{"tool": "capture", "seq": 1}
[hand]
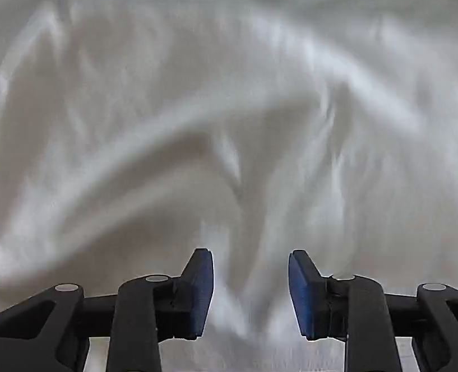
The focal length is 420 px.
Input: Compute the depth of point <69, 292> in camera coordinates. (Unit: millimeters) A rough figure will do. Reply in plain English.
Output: Roughly 92 millimetres from the viewpoint.
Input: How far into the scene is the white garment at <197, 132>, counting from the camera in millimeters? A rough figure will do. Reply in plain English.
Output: It's roughly 228 millimetres from the lens.
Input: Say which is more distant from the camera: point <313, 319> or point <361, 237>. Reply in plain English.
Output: Point <361, 237> is more distant.
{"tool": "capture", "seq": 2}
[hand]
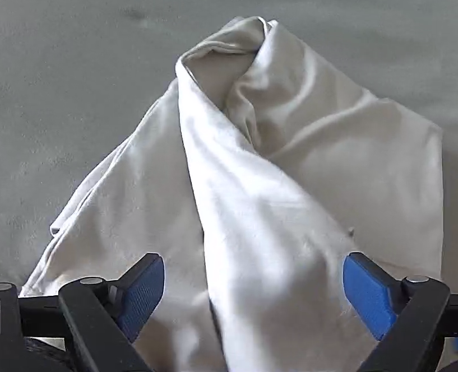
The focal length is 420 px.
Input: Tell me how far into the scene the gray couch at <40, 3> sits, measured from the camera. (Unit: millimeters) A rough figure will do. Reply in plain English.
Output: I'd estimate 257 millimetres.
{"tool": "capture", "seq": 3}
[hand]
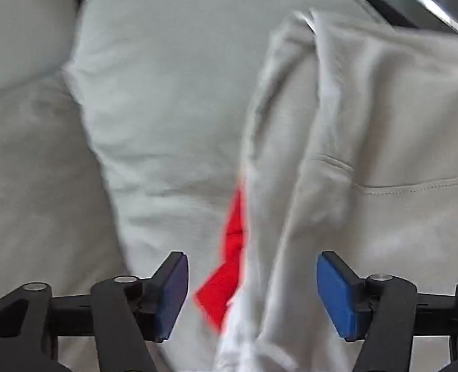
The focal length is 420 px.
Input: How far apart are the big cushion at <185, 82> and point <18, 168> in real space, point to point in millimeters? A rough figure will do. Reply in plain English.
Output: It's about 197 millimetres.
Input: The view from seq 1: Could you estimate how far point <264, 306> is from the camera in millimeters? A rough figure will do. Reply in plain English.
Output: Somewhere near 180 millimetres.
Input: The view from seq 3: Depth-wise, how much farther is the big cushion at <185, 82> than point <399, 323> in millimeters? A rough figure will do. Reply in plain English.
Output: By about 258 millimetres.
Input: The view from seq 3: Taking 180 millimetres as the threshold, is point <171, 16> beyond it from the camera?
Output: Yes
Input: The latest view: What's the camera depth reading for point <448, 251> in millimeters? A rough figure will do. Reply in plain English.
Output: Approximately 165 millimetres.
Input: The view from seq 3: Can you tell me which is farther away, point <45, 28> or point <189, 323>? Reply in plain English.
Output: Point <45, 28>, I'd say.
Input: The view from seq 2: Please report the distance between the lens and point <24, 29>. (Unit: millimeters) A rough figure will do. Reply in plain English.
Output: 245 millimetres.
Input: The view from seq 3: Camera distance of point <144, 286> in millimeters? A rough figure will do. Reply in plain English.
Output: Around 105 millimetres.
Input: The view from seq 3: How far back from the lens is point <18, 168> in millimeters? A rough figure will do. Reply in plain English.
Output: 382 millimetres or so.
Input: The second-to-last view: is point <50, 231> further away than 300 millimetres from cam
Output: No
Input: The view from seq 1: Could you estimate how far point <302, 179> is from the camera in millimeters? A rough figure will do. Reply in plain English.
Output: Around 218 millimetres.
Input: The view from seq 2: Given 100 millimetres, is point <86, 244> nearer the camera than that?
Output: No
